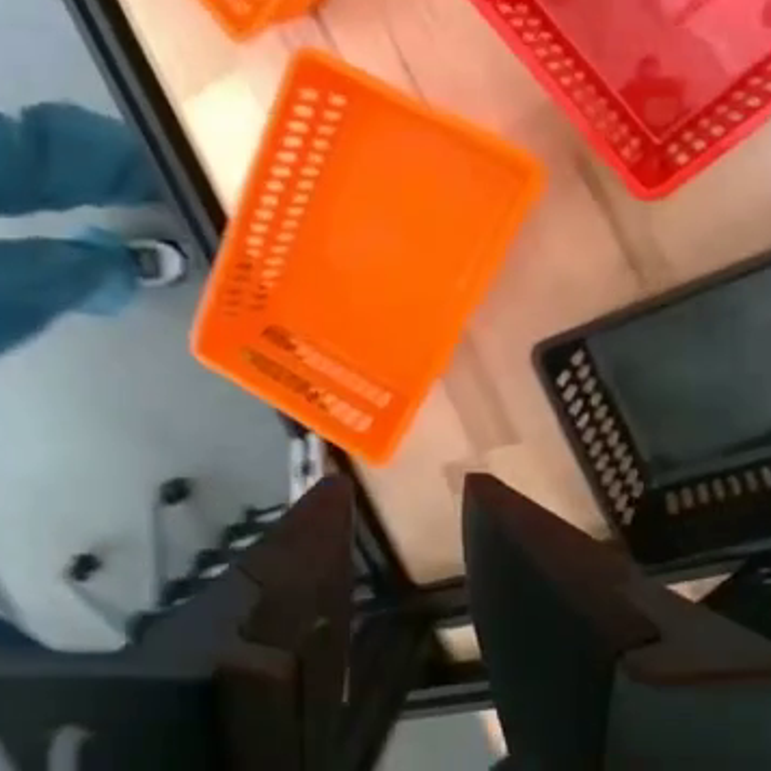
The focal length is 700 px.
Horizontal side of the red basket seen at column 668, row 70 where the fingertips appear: left
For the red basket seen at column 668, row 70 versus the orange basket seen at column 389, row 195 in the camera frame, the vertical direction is up.
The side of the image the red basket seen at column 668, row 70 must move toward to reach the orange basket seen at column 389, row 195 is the left.
